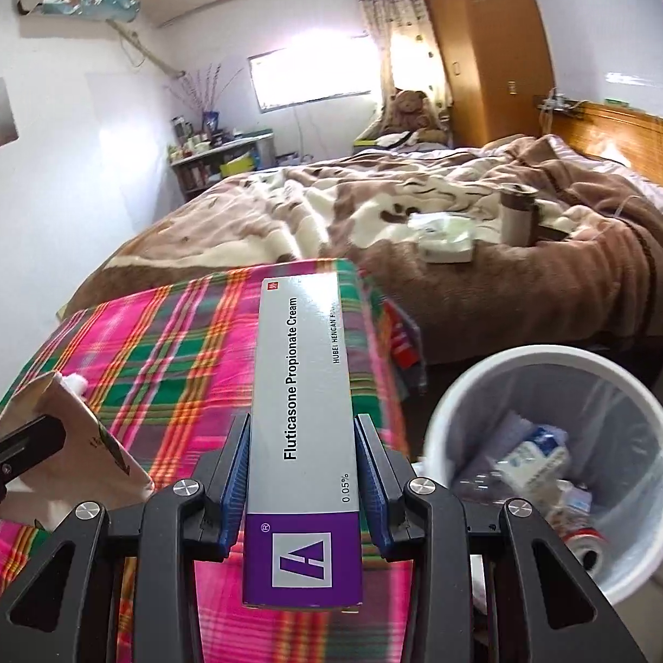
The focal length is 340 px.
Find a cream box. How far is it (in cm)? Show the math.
Pixel: (301, 405)
Endpoints: (250, 439), (354, 439)
Size in the image = 354 - 250 = 104 px
Actual size ≈ 3.3 cm
Depth = focal length · actual size / size in the image = 340 · 3.3 / 104 = 10.8 cm
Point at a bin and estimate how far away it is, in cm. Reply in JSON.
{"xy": [448, 416], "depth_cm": 22.9}
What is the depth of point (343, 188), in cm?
87.1
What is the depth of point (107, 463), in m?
0.139
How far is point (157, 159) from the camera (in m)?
1.936
